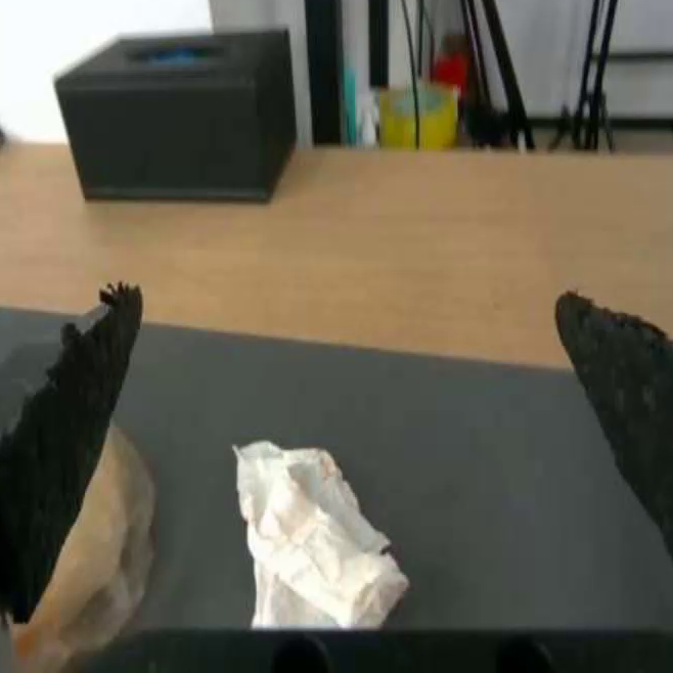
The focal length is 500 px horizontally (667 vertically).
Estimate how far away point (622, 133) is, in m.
2.480
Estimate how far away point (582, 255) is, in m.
0.385
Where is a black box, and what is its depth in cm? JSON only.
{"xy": [178, 109], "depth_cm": 44.1}
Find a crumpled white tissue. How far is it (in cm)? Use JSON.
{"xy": [316, 539], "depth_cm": 21.2}
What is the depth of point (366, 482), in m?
0.266
